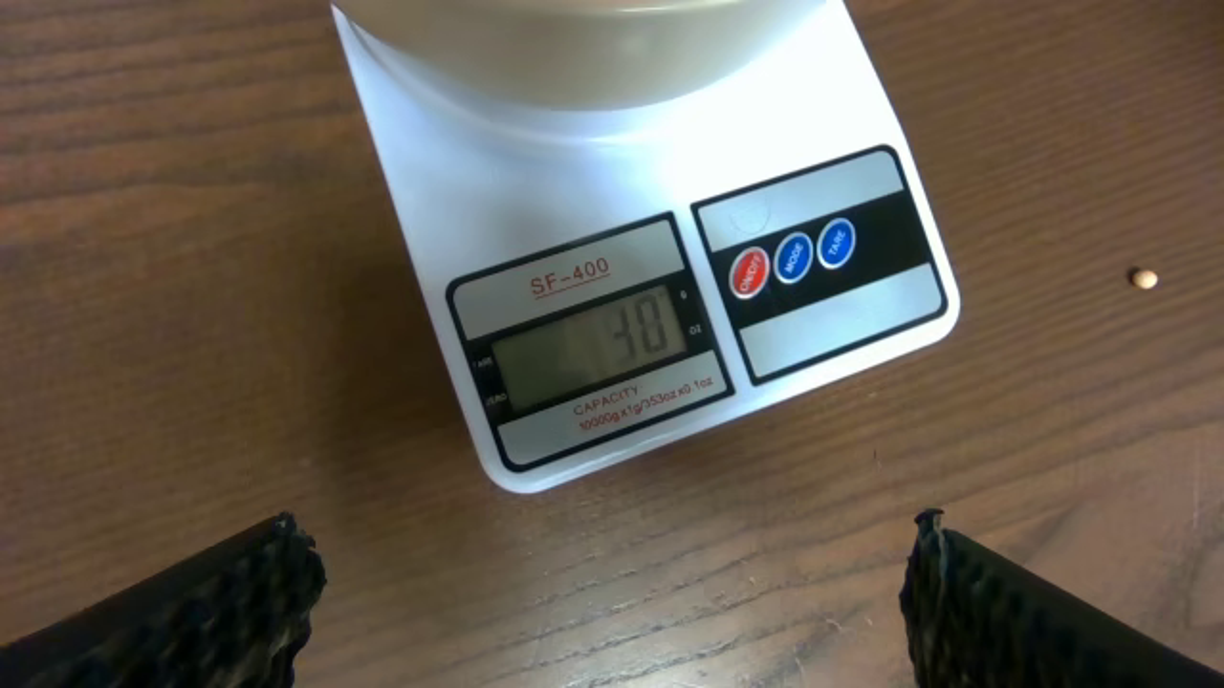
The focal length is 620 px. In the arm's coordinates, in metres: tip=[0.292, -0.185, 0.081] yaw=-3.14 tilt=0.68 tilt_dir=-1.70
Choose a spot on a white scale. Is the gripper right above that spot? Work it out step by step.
White scale: at (677, 251)
Where the gripper would land: (581, 523)
Gap right in the image ≈ 0.024 m
Gap up in the image ≈ 0.076 m
Image right, in the arm's axes = (cos(yaw), sin(yaw)) = (cos(-3.14), sin(-3.14)) = (-1.000, -0.002)
Image up, in the arm's axes = (-sin(yaw), cos(yaw)) = (0.002, -1.000)
Move = gap right * image right + gap up * image up = 0.024 * (-1.000, -0.002) + 0.076 * (0.002, -1.000) = (-0.024, -0.076) m
Goal = tip + move = (0.292, -0.185) + (-0.024, -0.076) = (0.268, -0.261) m
Length of the move = sqrt((-0.024)^2 + (-0.076)^2) = 0.080 m
Lined up (within 0.02 m)? 0.080 >= 0.02, so no
